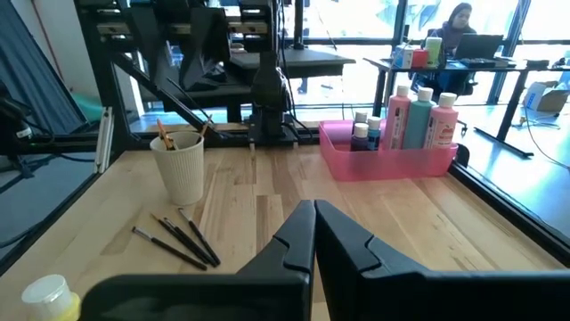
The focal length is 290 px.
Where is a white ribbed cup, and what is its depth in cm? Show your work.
Location: (181, 165)
Edge pixels: (176, 131), (178, 205)
Apparent size = √((178 − 176)² + (205 − 131)²) = 74 px
Real size ≈ 12.6 cm
Depth = focal length × real size / apparent size = 290 × 12.6 / 74 = 49.4 cm
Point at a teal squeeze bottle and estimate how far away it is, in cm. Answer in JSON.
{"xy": [421, 116], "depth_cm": 57.7}
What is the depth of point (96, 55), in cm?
58.9
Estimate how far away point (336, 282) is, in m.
0.075
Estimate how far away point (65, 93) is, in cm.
279.5
